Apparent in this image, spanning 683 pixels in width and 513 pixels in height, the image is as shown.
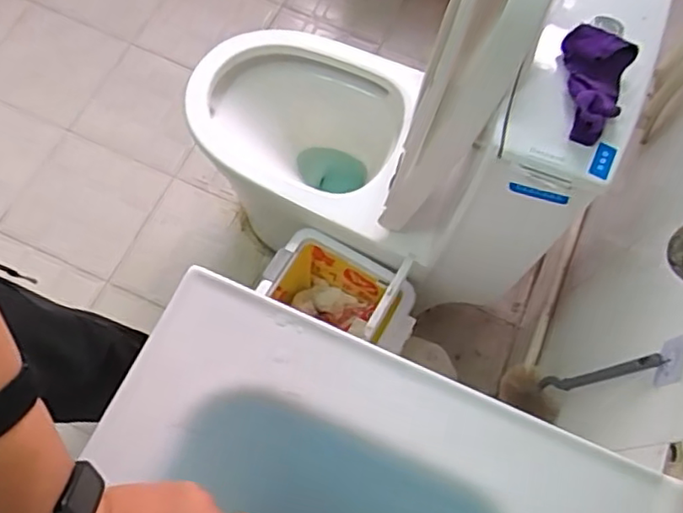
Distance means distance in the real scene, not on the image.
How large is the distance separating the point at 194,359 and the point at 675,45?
0.975 m

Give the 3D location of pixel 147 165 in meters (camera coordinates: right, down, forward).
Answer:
(-0.488, -0.229, 1.555)

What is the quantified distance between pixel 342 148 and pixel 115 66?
0.728 meters

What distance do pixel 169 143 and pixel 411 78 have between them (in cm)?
69.4

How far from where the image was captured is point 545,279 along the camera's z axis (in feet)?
4.464

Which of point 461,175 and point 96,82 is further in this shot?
point 96,82

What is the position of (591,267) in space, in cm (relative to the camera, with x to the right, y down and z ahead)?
(51.9, 2.4, 127.9)

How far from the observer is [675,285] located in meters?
1.191

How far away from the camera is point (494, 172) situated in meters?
0.881

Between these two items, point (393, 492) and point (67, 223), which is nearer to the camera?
point (393, 492)

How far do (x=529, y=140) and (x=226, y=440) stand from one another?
0.457 meters

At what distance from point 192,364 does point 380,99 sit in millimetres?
852

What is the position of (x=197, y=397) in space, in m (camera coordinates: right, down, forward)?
(-0.124, 0.122, 0.532)

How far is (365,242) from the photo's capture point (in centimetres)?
107.4

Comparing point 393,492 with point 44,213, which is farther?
point 44,213

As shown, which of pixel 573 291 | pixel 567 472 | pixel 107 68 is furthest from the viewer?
pixel 107 68

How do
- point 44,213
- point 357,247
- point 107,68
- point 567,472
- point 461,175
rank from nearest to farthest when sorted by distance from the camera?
point 567,472, point 461,175, point 357,247, point 44,213, point 107,68

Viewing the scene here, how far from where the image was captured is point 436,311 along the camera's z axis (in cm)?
146.5

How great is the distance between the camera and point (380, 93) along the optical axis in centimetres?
124.2

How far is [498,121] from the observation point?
2.381 feet

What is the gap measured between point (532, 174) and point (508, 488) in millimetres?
361

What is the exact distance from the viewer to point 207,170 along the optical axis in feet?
5.056

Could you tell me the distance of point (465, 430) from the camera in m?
0.519
